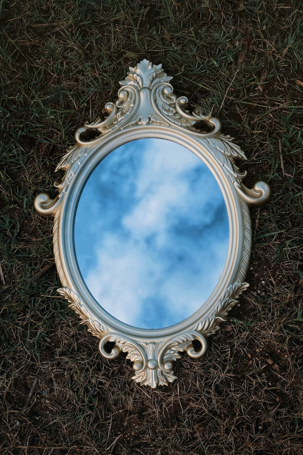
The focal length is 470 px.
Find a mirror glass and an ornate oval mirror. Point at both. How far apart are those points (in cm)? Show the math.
Mirror glass: at (152, 234), depth ≈ 72.0 cm
Ornate oval mirror: at (153, 226), depth ≈ 72.1 cm
Offset in the image plane ≈ 1.2 cm
Depth offset = 72.1 - 72.0 = 0.1 cm
Straight-line distance = sqrt(offset in the image plane^2 + depth offset^2) = sqrt(1.2^2 + 0.1^2) = 1.2 cm
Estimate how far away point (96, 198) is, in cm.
73.6
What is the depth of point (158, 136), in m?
0.735
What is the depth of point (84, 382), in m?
0.755
